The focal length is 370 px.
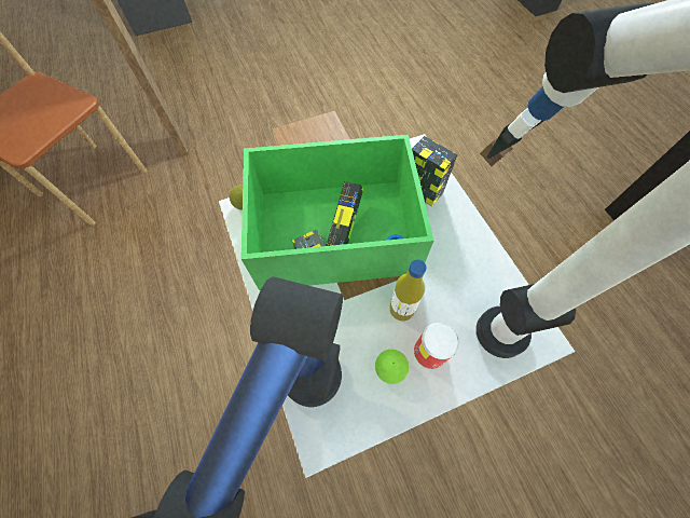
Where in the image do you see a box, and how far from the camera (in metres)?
[432,167], 0.897 metres

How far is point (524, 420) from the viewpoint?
1437 mm

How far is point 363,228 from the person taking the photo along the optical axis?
38.54 inches

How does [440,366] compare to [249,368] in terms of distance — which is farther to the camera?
[440,366]

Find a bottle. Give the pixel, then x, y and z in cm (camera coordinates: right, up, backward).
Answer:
(409, 291), at (12.7, -6.5, -72.8)

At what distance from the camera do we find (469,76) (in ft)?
7.669

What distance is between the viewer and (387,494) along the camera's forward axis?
133.1 cm

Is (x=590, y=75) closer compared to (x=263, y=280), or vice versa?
(x=590, y=75)

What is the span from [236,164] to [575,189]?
5.940ft

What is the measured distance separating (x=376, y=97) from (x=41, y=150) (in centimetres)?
170.5

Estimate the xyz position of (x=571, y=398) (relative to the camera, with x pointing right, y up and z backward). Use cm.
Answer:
(90.4, -55.6, -147.0)

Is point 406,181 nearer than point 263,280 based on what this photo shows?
No

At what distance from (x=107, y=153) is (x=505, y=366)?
7.437ft

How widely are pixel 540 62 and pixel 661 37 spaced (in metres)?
2.499

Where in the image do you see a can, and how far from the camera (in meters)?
(436, 345), 0.730 meters

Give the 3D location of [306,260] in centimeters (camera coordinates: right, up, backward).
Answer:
(-8.2, -0.3, -78.9)

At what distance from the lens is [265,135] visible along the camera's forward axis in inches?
83.75

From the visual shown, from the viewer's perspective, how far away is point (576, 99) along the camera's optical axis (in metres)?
0.503

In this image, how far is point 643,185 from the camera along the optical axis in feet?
5.378

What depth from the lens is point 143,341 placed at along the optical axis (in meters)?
1.593
